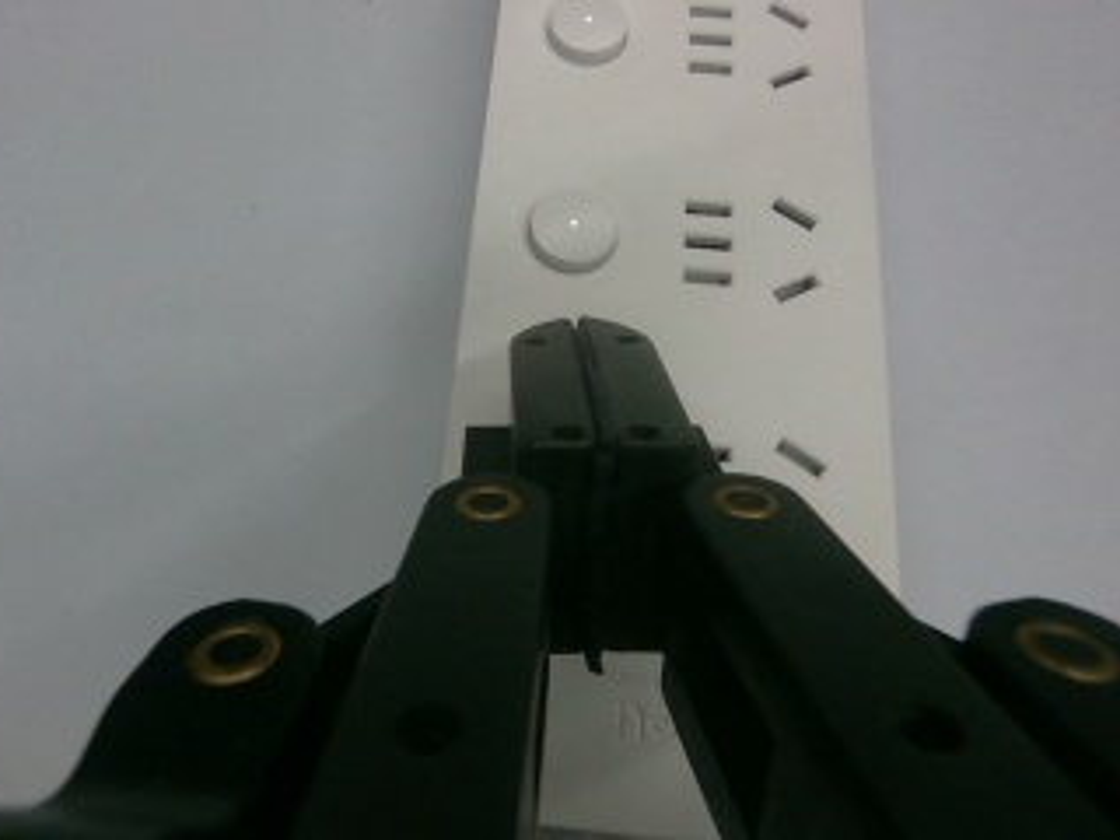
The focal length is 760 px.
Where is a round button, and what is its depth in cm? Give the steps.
Location: (575, 229)
Edges: (530, 231), (617, 231)
Size in the image = 617 - 530 = 87 px
Physical size ≈ 1.5 cm
Distance = focal length × physical size / size in the image = 760 × 1.5 / 87 = 13.1 cm
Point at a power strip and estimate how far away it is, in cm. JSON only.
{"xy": [677, 208], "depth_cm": 12.9}
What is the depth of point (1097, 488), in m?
0.14
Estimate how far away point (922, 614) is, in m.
0.14
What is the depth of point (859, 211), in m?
0.13
